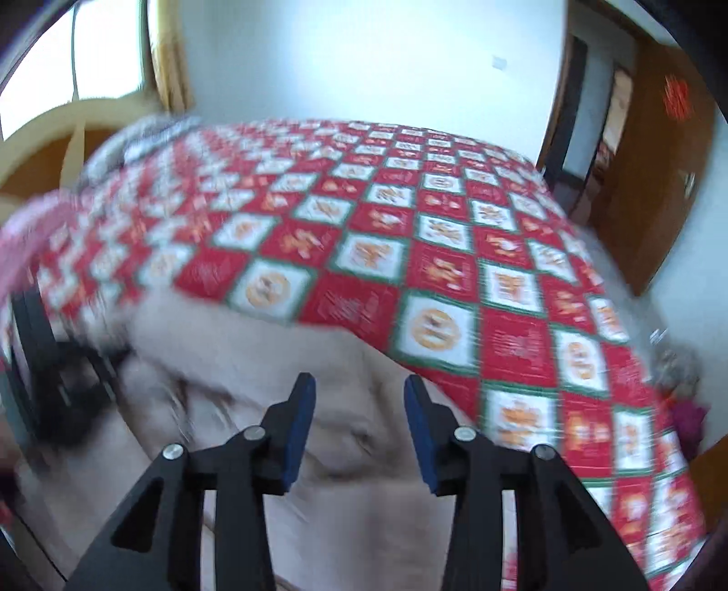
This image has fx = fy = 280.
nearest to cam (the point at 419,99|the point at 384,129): the point at 384,129
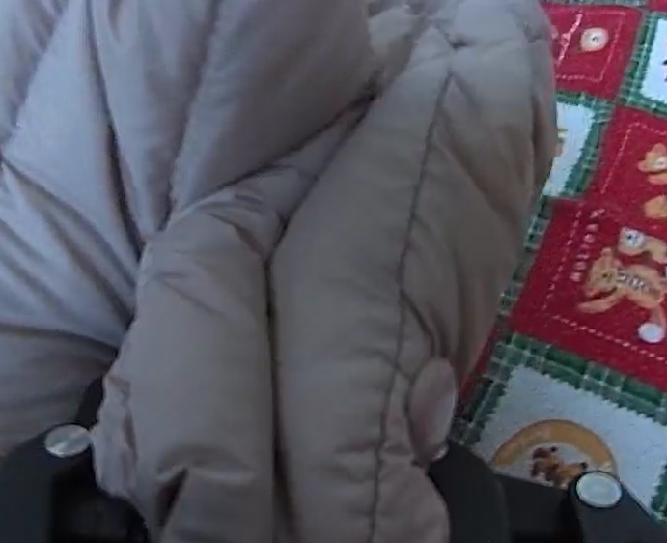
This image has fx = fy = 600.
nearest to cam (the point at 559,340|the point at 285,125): the point at 285,125
